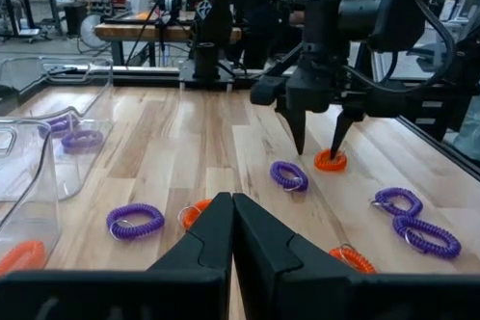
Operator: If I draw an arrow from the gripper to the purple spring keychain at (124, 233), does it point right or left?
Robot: Left
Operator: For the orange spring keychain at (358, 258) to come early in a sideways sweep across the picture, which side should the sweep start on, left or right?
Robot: Right
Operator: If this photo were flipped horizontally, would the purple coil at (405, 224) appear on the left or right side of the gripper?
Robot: Left
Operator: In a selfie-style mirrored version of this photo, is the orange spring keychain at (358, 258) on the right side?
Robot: No
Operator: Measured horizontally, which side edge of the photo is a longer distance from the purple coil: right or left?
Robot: Left
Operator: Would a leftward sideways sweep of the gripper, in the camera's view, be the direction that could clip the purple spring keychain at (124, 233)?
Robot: Yes
